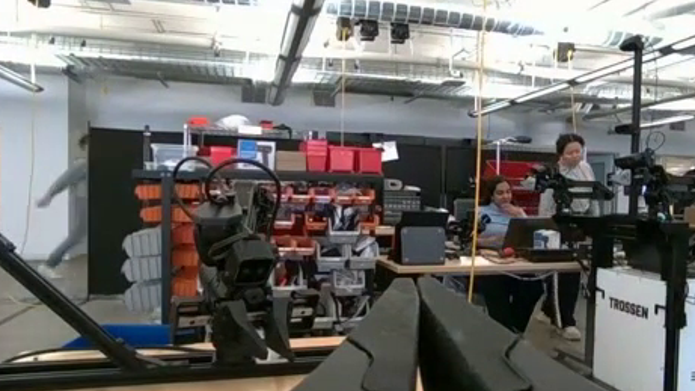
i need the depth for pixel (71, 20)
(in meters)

It's about 4.422 m away.

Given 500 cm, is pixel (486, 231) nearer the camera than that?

yes

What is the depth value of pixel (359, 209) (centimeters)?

Looks like 240.5 cm.

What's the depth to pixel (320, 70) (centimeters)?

501.1 cm, roughly.

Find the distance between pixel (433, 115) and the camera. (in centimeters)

I'd estimate 532.5 cm.

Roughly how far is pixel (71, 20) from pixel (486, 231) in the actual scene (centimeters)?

That's roughly 401.0 cm.

